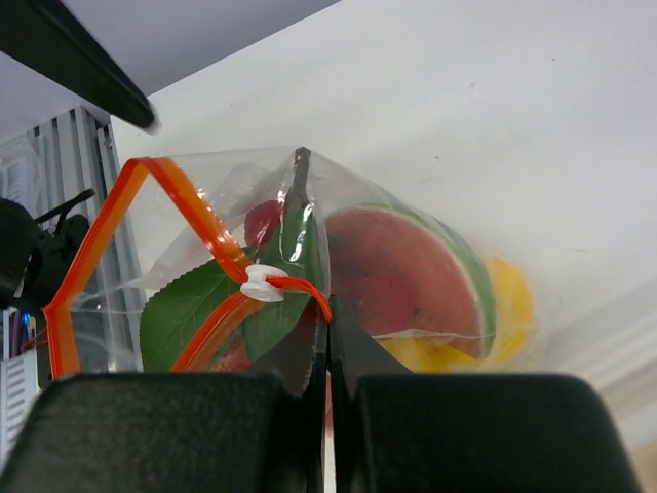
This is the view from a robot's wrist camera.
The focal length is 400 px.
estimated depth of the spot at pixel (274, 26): 608 mm
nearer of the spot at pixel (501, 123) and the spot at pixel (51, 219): the spot at pixel (501, 123)
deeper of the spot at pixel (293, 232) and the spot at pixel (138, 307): the spot at pixel (138, 307)
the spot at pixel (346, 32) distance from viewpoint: 535 mm
